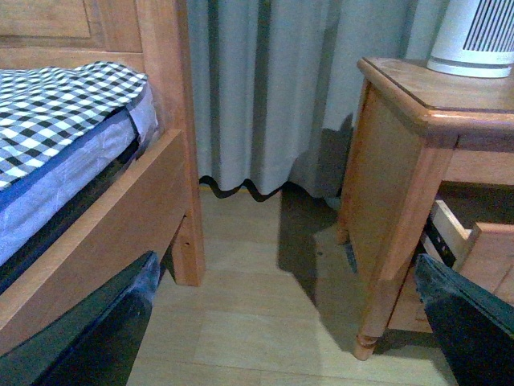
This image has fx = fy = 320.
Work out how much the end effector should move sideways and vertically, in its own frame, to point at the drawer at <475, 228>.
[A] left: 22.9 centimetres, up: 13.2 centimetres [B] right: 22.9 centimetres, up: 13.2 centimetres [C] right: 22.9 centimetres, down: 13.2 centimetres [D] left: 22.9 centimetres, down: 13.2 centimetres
[C]
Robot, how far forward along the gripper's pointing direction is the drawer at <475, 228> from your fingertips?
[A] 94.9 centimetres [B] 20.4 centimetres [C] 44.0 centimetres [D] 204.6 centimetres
[B]
